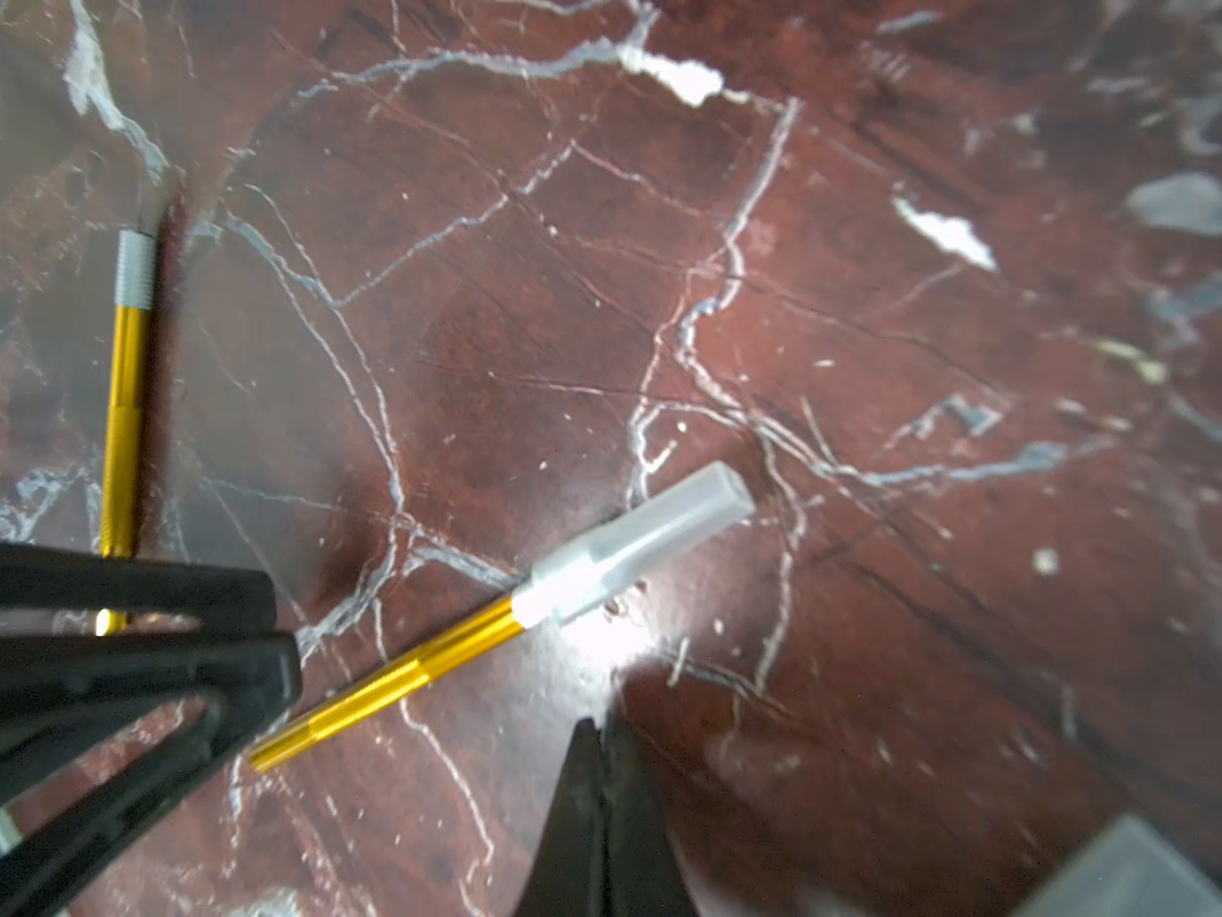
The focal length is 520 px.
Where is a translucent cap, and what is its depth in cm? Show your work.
Location: (609, 555)
Edge pixels: (515, 615), (741, 479)
Size in pixels = √((741 − 515)² + (615 − 479)²) = 264 px
Physical size ≈ 5.0 cm
Distance = focal length × physical size ÷ size in pixels = 520 × 5.0 ÷ 264 = 9.8 cm
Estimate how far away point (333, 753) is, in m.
0.131
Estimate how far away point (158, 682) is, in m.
0.086
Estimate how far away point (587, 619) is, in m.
0.103
